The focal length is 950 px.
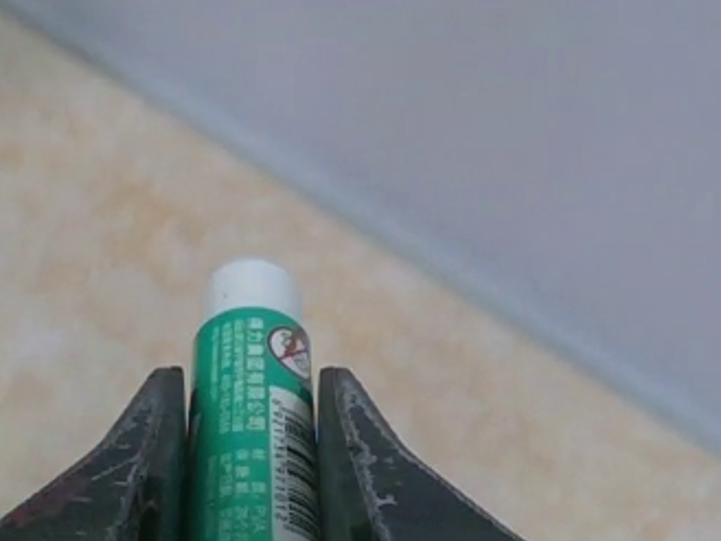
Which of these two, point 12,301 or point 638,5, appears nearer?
point 638,5

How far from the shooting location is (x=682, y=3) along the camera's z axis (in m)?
0.520

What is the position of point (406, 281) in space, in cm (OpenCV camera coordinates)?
(3.1, 0.8, 68.0)

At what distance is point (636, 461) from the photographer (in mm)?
633

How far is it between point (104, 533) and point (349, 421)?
4.4 centimetres

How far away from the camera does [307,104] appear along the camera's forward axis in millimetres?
686

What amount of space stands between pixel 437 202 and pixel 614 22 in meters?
0.186

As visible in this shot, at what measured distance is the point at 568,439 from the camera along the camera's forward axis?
62.9 cm

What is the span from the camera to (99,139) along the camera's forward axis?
2.269 ft

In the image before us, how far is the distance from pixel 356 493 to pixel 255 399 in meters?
0.038

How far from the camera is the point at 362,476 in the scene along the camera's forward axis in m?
0.101

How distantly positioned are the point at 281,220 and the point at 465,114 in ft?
0.506

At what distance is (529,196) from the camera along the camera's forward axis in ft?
2.095

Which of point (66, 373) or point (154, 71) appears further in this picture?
point (154, 71)

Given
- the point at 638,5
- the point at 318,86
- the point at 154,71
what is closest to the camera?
the point at 638,5

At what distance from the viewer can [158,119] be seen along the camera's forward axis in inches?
28.36

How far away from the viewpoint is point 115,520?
0.282 ft

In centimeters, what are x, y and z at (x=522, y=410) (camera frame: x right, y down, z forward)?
(10.5, 9.2, 63.4)

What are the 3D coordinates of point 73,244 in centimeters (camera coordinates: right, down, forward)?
(-19.3, -1.8, 62.1)

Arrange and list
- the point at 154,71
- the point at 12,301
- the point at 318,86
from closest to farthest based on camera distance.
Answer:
the point at 12,301, the point at 318,86, the point at 154,71

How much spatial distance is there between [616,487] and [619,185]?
0.626ft

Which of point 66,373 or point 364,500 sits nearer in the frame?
point 364,500

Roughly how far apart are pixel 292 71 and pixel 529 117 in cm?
17.5
